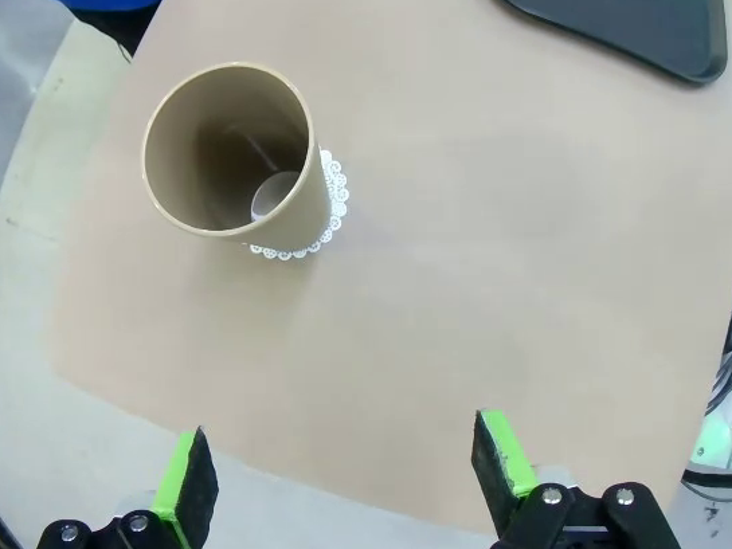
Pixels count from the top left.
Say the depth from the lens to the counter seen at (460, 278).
about 366 mm
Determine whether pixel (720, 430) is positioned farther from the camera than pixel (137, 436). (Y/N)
N
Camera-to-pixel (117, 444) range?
about 1294 mm
